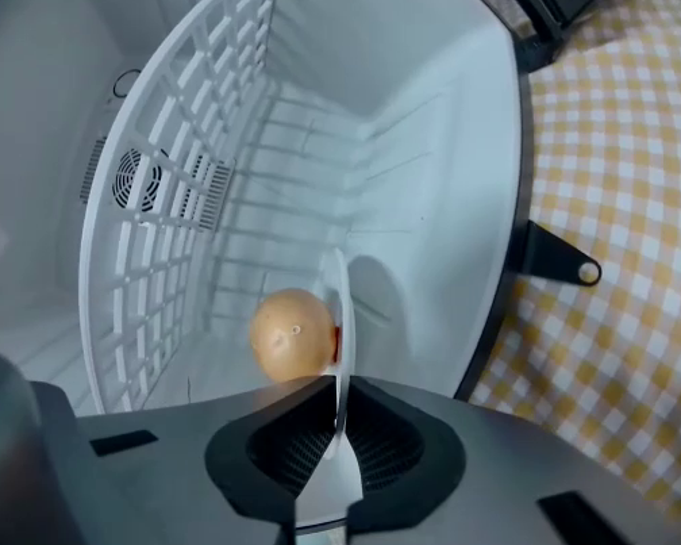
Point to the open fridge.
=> x=434, y=129
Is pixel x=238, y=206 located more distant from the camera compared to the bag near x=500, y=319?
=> No bag in view, so I can't say.
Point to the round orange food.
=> x=292, y=333
